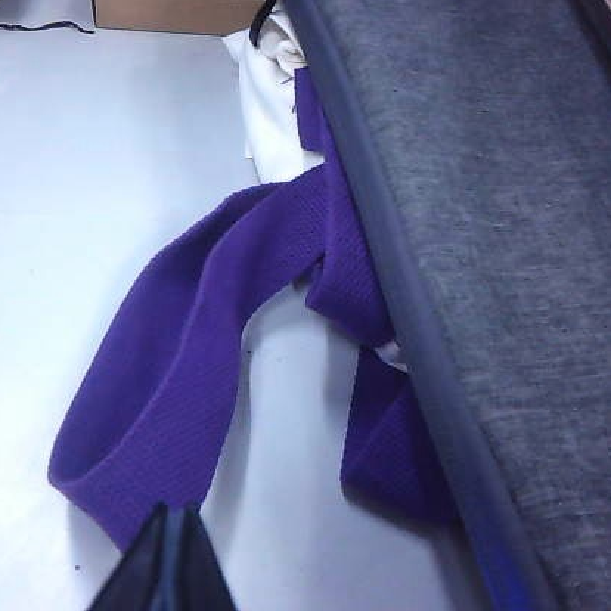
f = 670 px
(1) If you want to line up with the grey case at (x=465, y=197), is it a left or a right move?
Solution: right
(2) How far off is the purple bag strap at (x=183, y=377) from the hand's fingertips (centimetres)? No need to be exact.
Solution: 11 cm
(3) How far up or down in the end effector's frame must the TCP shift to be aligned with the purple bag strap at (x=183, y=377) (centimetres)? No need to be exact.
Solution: down: 6 cm
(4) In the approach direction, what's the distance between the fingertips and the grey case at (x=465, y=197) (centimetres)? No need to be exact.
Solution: 13 cm
